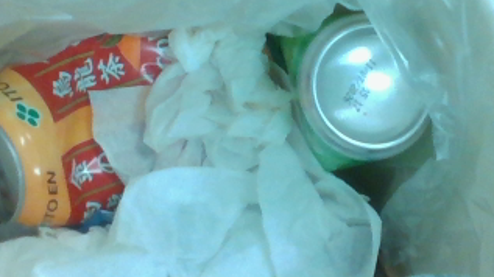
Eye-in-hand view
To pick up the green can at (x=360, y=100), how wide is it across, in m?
0.048 meters

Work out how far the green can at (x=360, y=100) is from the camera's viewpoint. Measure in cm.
39.6 centimeters

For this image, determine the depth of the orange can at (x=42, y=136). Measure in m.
0.426 meters

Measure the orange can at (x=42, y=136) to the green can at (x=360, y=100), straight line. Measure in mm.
144 millimeters

